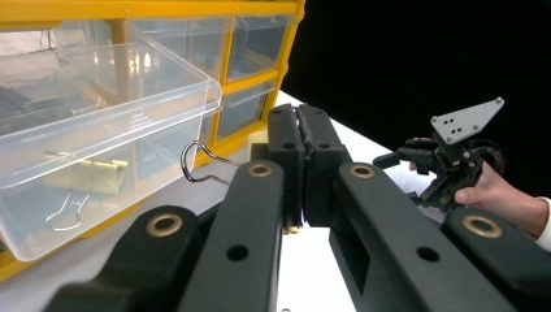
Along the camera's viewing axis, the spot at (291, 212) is 96 millimeters out.
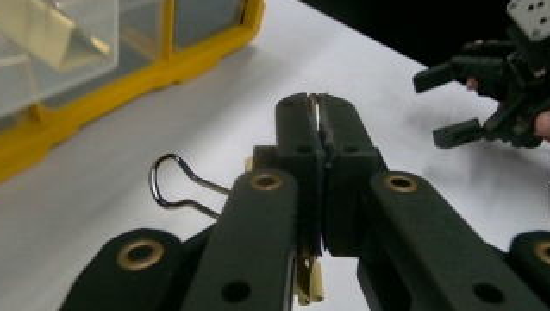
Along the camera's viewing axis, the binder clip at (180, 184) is 283 millimeters out.
